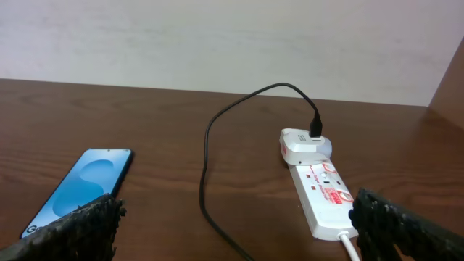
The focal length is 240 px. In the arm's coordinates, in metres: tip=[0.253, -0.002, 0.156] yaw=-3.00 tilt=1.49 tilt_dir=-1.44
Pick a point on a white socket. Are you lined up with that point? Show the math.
White socket: pixel (322, 191)
Spot straight below the gripper: below the picture
Gap right in the picture ≈ 0.127 m
Gap up in the picture ≈ 0.159 m
Picture right, in the arm's axes = (cos(yaw), sin(yaw)) = (cos(-3.00), sin(-3.00)) = (-0.990, -0.141)
Picture up, in the arm's axes = (-sin(yaw), cos(yaw)) = (0.141, -0.990)
Move = gap right · picture right + gap up · picture up = 0.127 · (-0.990, -0.141) + 0.159 · (0.141, -0.990) = (-0.103, -0.175) m
Target = tip + move = (0.253, -0.002) + (-0.103, -0.175) = (0.150, -0.177) m
Length of the move = √((-0.103)² + (-0.175)²) = 0.203 m
Lined up (within 0.02 m)? 0.203 ≥ 0.02, so no
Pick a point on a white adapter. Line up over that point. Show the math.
White adapter: pixel (304, 146)
Spot straight below the gripper: below the picture
Gap right in the picture ≈ 0.110 m
Gap up in the picture ≈ 0.212 m
Picture right, in the arm's axes = (cos(yaw), sin(yaw)) = (cos(-3.00), sin(-3.00)) = (-0.990, -0.141)
Picture up, in the arm's axes = (-sin(yaw), cos(yaw)) = (0.141, -0.990)
Move = gap right · picture right + gap up · picture up = 0.110 · (-0.990, -0.141) + 0.212 · (0.141, -0.990) = (-0.079, -0.225) m
Target = tip + move = (0.253, -0.002) + (-0.079, -0.225) = (0.174, -0.227) m
Length of the move = √((-0.079)² + (-0.225)²) = 0.238 m
Lined up before the move (within 0.02 m)? 0.238 ≥ 0.02, so no
